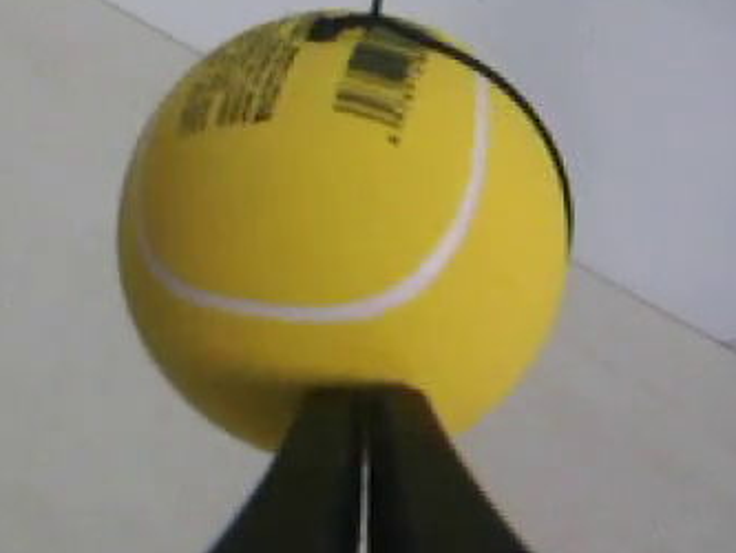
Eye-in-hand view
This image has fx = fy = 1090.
Query: What's the as-the-crow-flies distance from the surface at [186, 206] to the surface at [653, 222] (inches)?
Result: 16.8 in
Query: Which lies at a shorter distance from the camera: the surface at [34, 155] or the surface at [186, 206]?
Result: the surface at [186, 206]
Query: how far is it the surface at [34, 155] to the surface at [434, 251]
Give it in inches.
Result: 20.0 in
